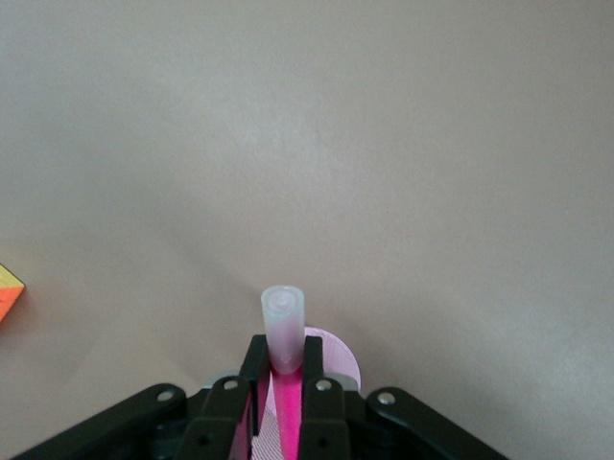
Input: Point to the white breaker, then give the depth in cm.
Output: Not in this picture.
Input: what is distance of point <39, 253> to the camera
Measure in cm. Number only.
Output: 31.7
